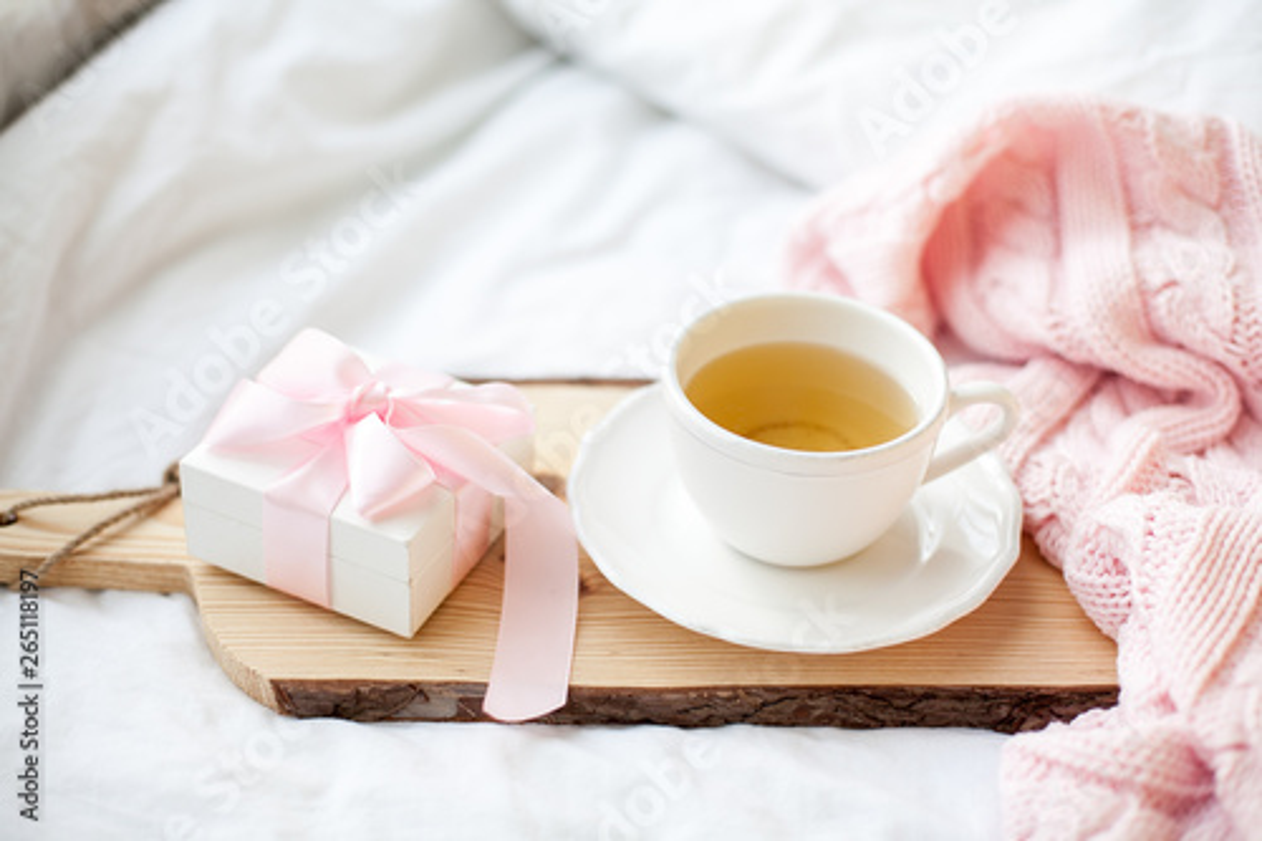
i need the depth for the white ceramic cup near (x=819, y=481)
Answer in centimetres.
59.3 centimetres
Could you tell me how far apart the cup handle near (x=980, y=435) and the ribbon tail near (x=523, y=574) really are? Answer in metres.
0.167 metres
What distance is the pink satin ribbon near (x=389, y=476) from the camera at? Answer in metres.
0.603 metres
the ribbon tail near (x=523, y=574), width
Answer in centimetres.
2.5 centimetres
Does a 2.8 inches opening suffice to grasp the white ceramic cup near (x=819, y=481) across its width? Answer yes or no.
No
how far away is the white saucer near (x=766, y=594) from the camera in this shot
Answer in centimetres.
62.8 centimetres
